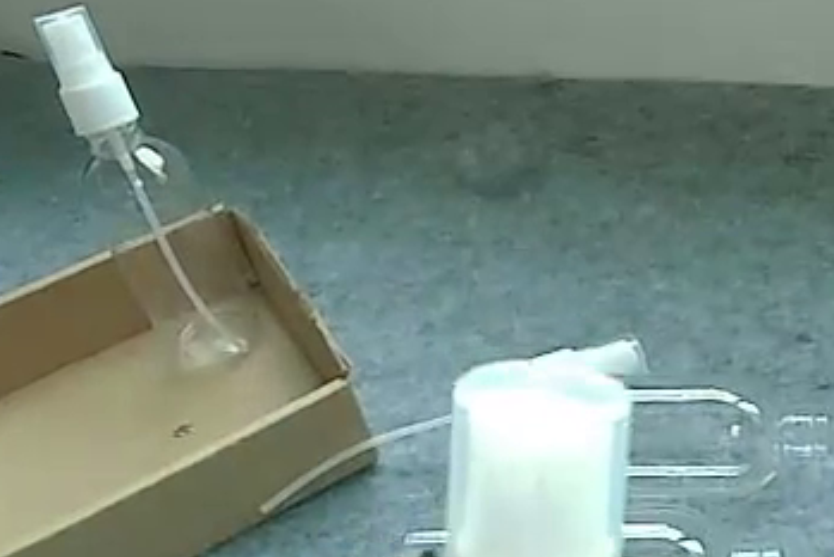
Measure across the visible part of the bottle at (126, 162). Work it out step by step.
Physical size ≈ 14.6 cm
Endpoints: (52, 13), (227, 362)
Size in the image = √((227 − 52)² + (362 − 13)²) = 390 px
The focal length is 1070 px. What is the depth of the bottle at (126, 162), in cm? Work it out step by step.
Distance from the camera = focal length × physical size ÷ size in the image = 1070 × 14.6 ÷ 390 = 40.1 cm
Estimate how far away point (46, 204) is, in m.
0.57
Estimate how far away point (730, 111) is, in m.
0.53
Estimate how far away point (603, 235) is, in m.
0.47
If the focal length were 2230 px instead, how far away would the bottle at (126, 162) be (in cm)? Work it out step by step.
Distance from the camera = focal length × physical size ÷ size in the image = 2230 × 14.6 ÷ 390 = 83.5 cm
